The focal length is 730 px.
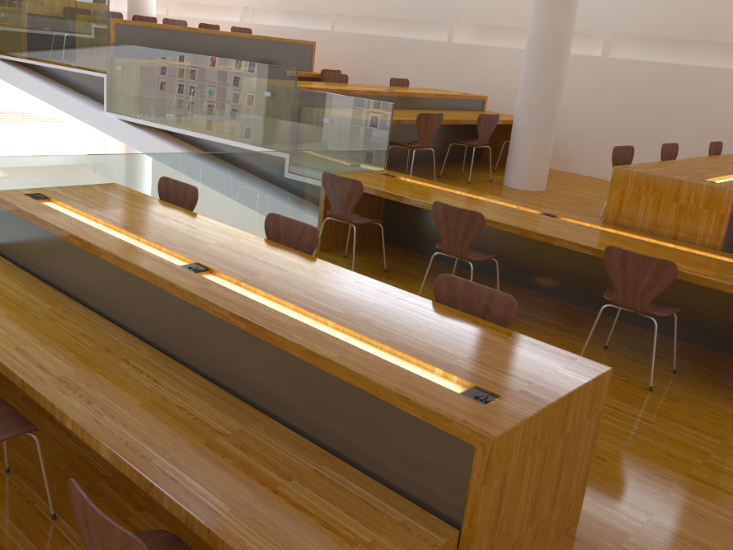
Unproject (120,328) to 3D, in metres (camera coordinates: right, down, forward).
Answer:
(-1.05, 0.23, 3.12)

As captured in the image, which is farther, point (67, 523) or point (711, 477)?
point (711, 477)

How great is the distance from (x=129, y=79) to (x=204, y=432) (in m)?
6.47

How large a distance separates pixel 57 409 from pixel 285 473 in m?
0.84

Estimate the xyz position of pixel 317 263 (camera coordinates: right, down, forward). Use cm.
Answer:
(-22, -5, 327)

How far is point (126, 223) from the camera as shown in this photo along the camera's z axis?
3573 millimetres

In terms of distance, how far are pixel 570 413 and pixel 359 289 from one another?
1022 mm

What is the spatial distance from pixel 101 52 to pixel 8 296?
5.64 metres

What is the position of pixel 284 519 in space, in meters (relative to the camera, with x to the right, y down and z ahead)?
(-0.22, 0.67, 2.01)

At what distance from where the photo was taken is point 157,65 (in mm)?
7618

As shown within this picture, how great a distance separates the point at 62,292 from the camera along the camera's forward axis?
3.47 m

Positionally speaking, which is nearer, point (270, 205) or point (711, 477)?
point (711, 477)

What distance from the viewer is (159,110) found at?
7.72 m

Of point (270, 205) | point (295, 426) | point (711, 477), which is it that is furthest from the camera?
point (270, 205)

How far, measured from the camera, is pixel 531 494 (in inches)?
88.2

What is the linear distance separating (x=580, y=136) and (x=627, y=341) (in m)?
4.82

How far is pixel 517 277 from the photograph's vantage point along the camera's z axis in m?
5.38

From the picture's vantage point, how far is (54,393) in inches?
99.4

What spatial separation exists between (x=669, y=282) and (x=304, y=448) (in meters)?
2.25

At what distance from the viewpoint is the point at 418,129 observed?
6.45m

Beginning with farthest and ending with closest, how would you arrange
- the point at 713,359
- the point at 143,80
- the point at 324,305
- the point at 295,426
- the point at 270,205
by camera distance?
the point at 143,80
the point at 270,205
the point at 713,359
the point at 324,305
the point at 295,426

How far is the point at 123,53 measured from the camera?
7912 mm

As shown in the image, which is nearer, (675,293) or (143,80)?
(675,293)
